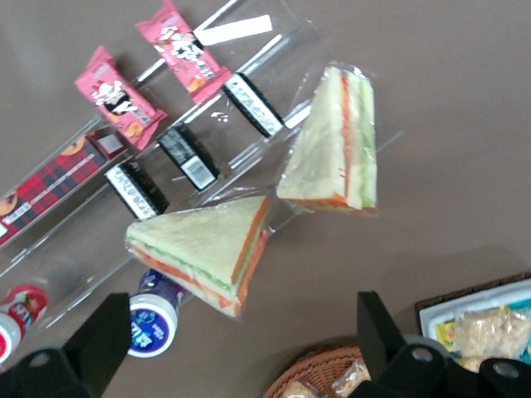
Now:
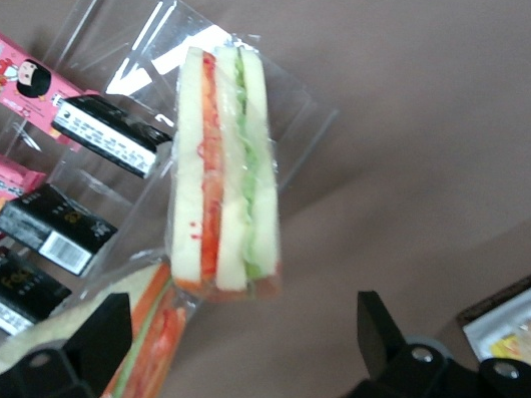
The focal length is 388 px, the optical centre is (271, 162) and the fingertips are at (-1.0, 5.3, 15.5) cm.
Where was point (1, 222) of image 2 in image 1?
[164, 139]
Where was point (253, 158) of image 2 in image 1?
[368, 145]
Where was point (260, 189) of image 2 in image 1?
[371, 163]
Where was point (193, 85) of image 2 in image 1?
[337, 93]
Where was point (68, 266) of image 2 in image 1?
[196, 182]
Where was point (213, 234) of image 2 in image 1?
[348, 177]
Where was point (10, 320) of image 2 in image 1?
[142, 207]
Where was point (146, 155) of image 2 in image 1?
[276, 124]
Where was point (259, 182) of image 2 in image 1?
[370, 159]
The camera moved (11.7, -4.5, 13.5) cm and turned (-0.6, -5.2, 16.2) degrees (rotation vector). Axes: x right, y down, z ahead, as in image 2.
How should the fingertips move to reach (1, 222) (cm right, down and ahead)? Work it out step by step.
Match in image 1: (164, 139)
Lens distortion: small
With the camera's turn undone = (164, 139) rotated by (0.6, 5.2, -16.2) degrees = (198, 161)
Parallax in x = 198 - 1 = 197 px
Pixels from centre = 198 - 271 = -73 px
Depth = (focal length * move right - pixels from centre * move ahead) / parallax = (388 * 11.7 - (-73) * 13.5) / 197 = (4539.6 - (-985.5)) / 197 = 5525.1 / 197 = 28.0 cm
Right of the camera ≈ -19.8 cm
Down from the camera ≈ 4.3 cm
From the fingertips = (right, down, depth) - fingertips = (-19.8, 4.3, 28.0) - (-1.0, 5.3, 15.5) = (-18.8, -1.0, 12.5) cm
Between the fingers? no
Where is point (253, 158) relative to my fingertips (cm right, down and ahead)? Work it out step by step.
Match in image 1: (368, 145)
Lens distortion: small
With the camera's turn undone = (368, 145) rotated by (0.6, 5.2, -16.2) degrees = (396, 108)
Parallax in x = 396 - 253 = 143 px
Pixels from centre = 396 - 271 = 125 px
Depth = (focal length * move right - pixels from centre * move ahead) / parallax = (388 * 11.7 - 125 * 13.5) / 143 = (4539.6 - 1687.5) / 143 = 2852.1 / 143 = 19.9 cm
Right of the camera = (x - centre x) * depth / focal length = (253 - 271) * 19.9 / 388 = -0.9 cm
Down from the camera = (y - centre y) * depth / focal length = (158 - 162) * 19.9 / 388 = -0.2 cm
From the fingertips = (right, down, depth) - fingertips = (-0.9, -0.2, 19.9) - (-1.0, 5.3, 15.5) = (0.1, -5.5, 4.4) cm
Between the fingers? no
